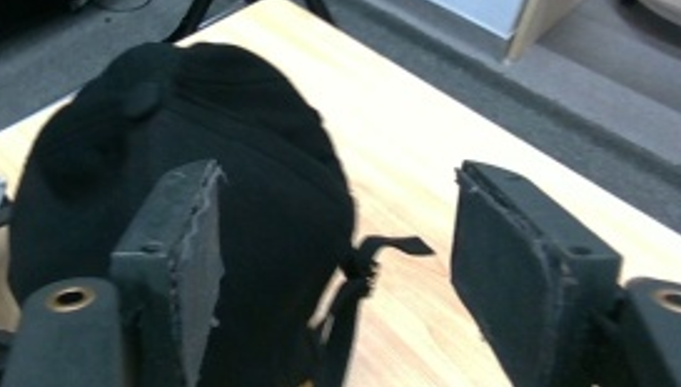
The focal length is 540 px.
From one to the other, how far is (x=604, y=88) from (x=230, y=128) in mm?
1618

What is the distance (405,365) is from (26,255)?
0.937ft

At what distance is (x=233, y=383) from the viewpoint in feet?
0.70

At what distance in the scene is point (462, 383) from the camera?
41.6 centimetres

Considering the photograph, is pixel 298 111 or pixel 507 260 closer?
pixel 507 260

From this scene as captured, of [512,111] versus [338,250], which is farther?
[512,111]

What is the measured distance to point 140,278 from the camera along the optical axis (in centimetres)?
7.1

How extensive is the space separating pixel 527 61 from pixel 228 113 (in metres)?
1.59

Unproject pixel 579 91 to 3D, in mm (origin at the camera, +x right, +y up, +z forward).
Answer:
(672, 291, 1583)

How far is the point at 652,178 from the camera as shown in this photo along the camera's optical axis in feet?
4.63

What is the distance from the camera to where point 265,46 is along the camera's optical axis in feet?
2.12

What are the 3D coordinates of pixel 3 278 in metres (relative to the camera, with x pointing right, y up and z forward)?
(-0.276, -0.070, 0.423)

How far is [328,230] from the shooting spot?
0.23m

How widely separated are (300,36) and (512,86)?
1.07m

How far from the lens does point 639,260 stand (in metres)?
0.50

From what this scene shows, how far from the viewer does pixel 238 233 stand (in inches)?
7.72

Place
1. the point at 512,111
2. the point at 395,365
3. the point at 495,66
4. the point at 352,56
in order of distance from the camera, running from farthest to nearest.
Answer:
1. the point at 495,66
2. the point at 512,111
3. the point at 352,56
4. the point at 395,365

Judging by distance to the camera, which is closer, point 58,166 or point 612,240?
point 58,166

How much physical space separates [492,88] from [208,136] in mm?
1484

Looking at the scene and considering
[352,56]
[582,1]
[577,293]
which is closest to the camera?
[577,293]

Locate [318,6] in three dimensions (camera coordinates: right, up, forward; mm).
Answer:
(-65, 528, 1505)

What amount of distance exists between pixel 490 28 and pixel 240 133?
1.55 metres

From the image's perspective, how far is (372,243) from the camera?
0.31 meters
